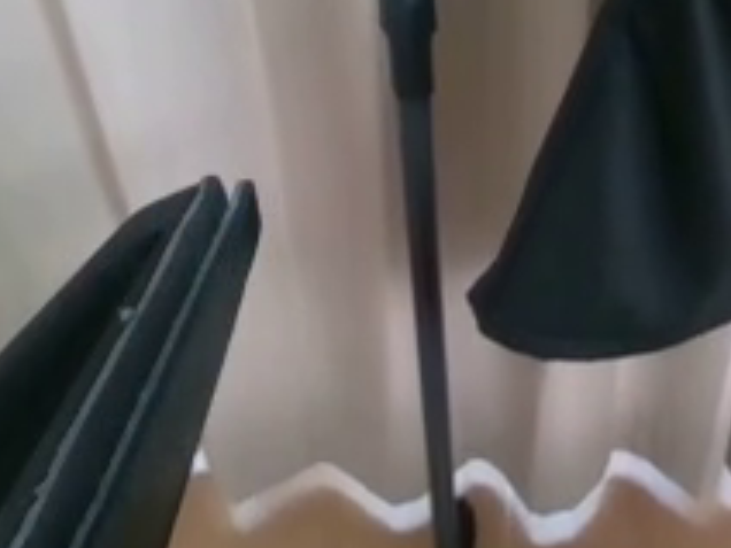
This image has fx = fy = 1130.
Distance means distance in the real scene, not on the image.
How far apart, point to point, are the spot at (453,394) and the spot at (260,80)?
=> Taking depth into account, the spot at (453,394) and the spot at (260,80) are 47.3 cm apart.
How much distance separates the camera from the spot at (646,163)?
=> The photo places the spot at (646,163) at a depth of 55.5 cm.
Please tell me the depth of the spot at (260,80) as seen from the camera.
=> Looking through the camera, the spot at (260,80) is about 104.9 cm away.
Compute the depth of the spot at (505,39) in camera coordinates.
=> The spot at (505,39) appears at a camera distance of 100.3 cm.
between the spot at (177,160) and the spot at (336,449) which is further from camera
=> Of the spot at (177,160) and the spot at (336,449), the more remote from the camera is the spot at (336,449).
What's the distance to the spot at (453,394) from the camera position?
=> The z-distance from the camera to the spot at (453,394) is 134.1 cm.
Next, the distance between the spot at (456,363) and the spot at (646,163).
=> Taking depth into account, the spot at (456,363) and the spot at (646,163) are 76.4 cm apart.
